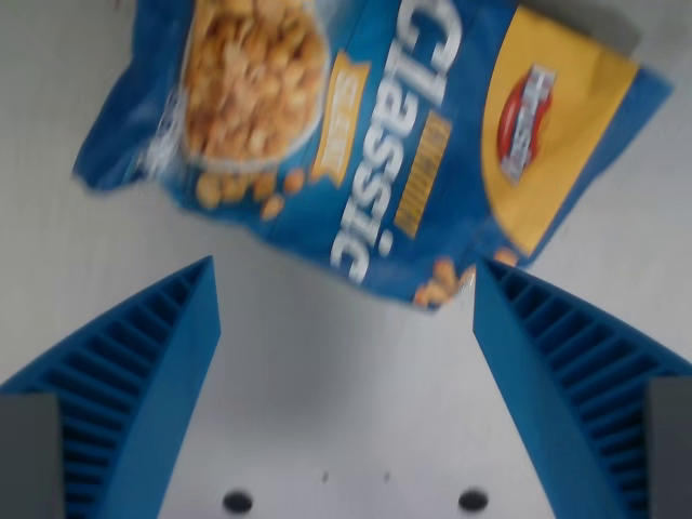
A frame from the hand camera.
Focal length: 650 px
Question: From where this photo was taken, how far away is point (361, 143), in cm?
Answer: It's roughly 29.7 centimetres from the lens.

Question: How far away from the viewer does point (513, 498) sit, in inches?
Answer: Roughly 15.5 inches.

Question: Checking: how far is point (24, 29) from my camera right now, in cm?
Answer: Looks like 29.1 centimetres.

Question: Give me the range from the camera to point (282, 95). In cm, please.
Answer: Estimated at 29.2 centimetres.

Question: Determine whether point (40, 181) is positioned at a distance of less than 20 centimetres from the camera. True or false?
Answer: False.

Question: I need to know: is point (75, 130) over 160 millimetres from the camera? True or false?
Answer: True.

